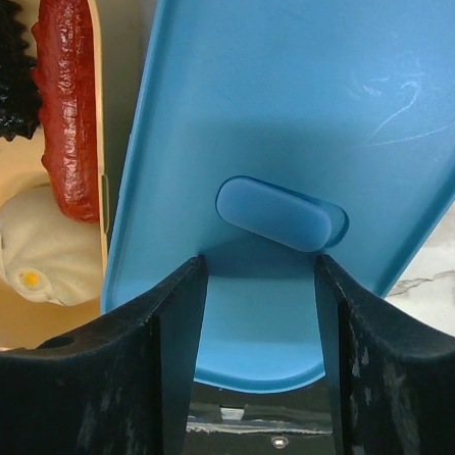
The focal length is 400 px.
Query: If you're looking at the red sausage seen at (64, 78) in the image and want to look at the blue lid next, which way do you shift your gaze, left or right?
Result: right
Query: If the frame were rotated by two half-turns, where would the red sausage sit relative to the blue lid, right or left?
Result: left
